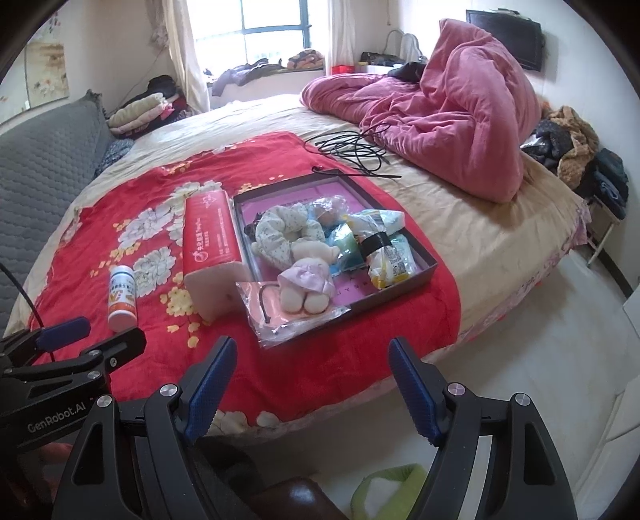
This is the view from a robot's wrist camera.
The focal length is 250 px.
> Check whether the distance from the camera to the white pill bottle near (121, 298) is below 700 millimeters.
yes
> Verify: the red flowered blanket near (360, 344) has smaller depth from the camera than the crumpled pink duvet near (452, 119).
yes
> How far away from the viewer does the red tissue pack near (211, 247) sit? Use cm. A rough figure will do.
27 centimeters
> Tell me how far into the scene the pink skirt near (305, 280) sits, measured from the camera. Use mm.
252 millimeters
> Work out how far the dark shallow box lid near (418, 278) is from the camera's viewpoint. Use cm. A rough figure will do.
29 centimeters
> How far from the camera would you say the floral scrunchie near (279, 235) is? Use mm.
306 millimeters
